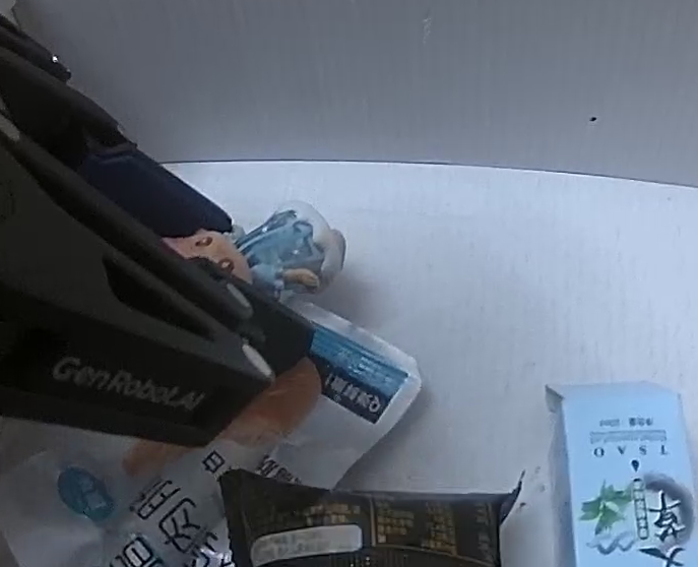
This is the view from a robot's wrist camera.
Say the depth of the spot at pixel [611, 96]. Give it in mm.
It's 201 millimeters away.
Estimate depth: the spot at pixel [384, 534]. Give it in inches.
It's roughly 5.1 inches from the lens.
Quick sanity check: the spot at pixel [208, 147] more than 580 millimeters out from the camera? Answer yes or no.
No.
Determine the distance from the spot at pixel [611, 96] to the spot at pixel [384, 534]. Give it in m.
I'd say 0.139 meters.
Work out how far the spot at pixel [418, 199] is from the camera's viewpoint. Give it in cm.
Around 23.9 centimeters.
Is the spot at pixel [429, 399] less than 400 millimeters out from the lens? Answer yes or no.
Yes.
